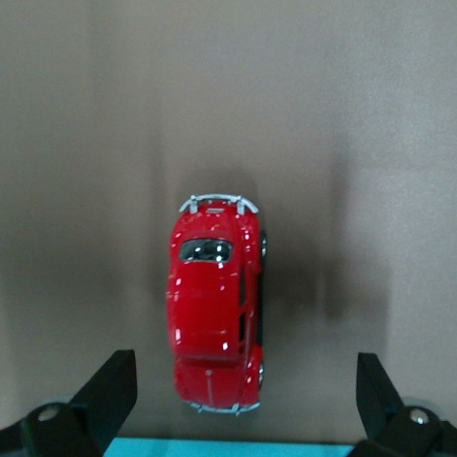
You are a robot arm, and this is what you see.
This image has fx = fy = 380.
Centering the tool tip on the red beetle toy at pixel 217,245 calls for a sideways translation of 1.4 cm left.
Along the tool axis, the red beetle toy at pixel 217,245 sits beyond the tool tip by 0.6 cm.
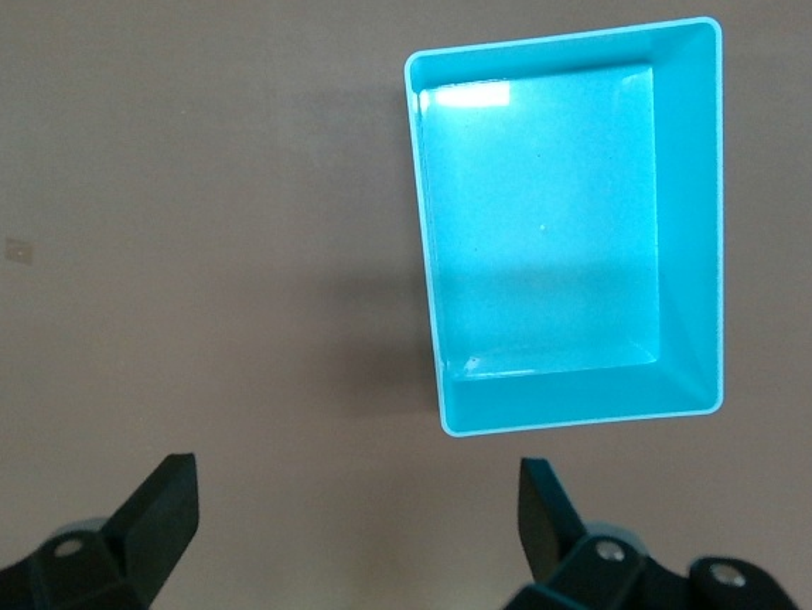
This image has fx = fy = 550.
Centering the tool tip on the blue box at pixel 570,149 calls for a sideways translation of 17.8 cm right.
Along the tool axis, the blue box at pixel 570,149 sits beyond the tool tip by 37.6 cm.
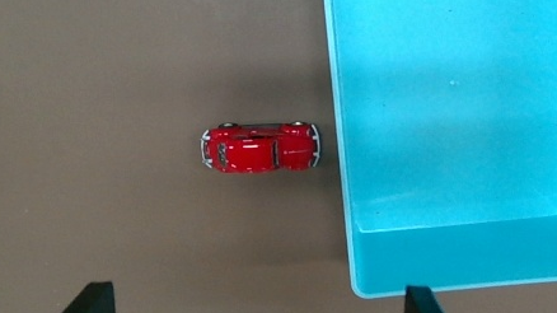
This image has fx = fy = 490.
Centering the tool tip on the blue box at pixel 487,12 calls for a sideways translation of 19.3 cm right.
Along the tool axis, the blue box at pixel 487,12 sits beyond the tool tip by 31.1 cm.
